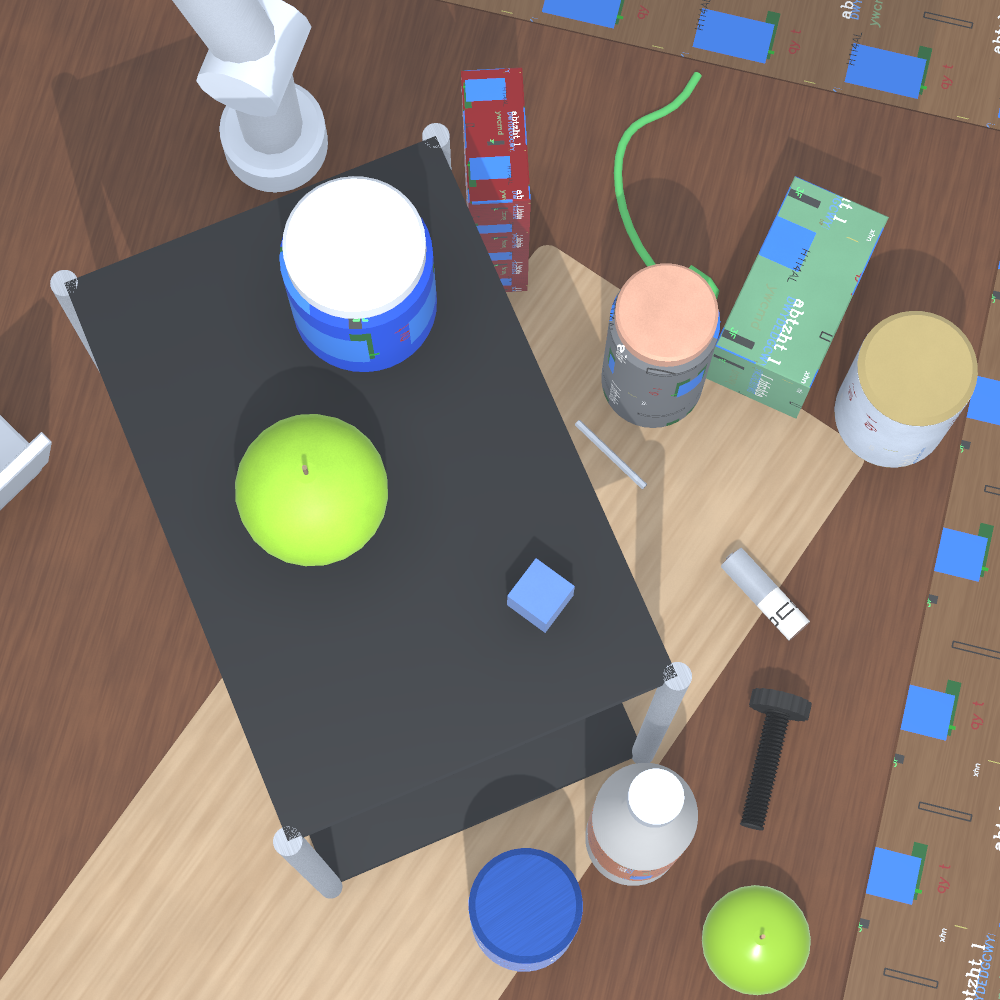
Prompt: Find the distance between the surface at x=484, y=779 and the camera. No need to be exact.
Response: 5 feet

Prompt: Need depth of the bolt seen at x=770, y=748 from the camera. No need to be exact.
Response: 5 feet

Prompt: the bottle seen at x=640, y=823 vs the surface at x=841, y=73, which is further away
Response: the surface at x=841, y=73

